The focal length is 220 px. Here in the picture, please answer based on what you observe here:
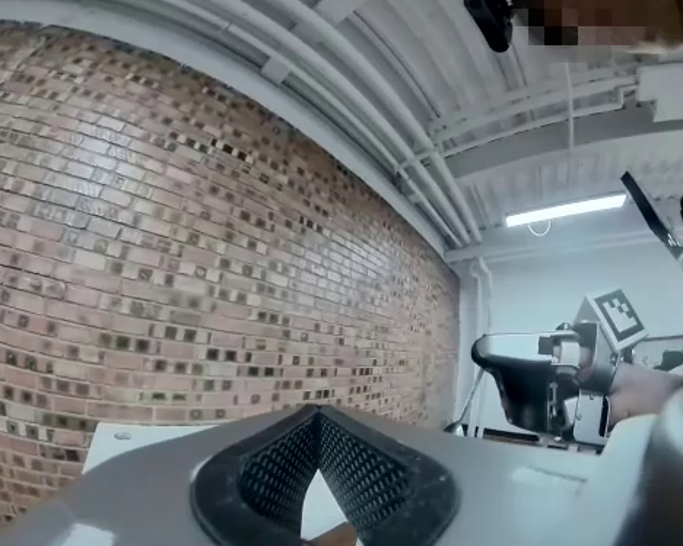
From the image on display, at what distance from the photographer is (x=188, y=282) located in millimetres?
698

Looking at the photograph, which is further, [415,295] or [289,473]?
[415,295]

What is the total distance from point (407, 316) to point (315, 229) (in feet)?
3.830

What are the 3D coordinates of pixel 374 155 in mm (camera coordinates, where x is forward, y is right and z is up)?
(1928, 309, 1065)

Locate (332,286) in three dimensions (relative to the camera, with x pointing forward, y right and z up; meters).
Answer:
(1.249, -0.053, -0.078)

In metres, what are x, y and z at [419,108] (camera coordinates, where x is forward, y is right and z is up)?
(1.601, 0.655, 1.345)

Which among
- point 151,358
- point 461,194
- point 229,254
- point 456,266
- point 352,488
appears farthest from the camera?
point 456,266

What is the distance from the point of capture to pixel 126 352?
0.489m

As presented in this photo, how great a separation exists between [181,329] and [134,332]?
0.164 m

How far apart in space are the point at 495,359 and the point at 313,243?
1.085 metres

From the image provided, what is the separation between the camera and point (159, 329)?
590 mm

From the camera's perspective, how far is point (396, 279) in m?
1.824

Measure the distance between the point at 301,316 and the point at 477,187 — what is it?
100.82 inches

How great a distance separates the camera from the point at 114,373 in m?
0.443

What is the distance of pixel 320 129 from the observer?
1.420 m

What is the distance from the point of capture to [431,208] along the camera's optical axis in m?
2.125

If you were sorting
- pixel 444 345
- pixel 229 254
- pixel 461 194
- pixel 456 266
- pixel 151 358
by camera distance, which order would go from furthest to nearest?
pixel 456 266, pixel 444 345, pixel 461 194, pixel 229 254, pixel 151 358

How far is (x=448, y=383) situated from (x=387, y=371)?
1.731 meters

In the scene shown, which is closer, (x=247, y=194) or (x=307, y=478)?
(x=307, y=478)

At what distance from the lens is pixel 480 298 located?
2.972 metres

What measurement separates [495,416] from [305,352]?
117.57 inches

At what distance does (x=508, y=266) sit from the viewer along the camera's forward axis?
2.889 m

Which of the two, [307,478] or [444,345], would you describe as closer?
[307,478]
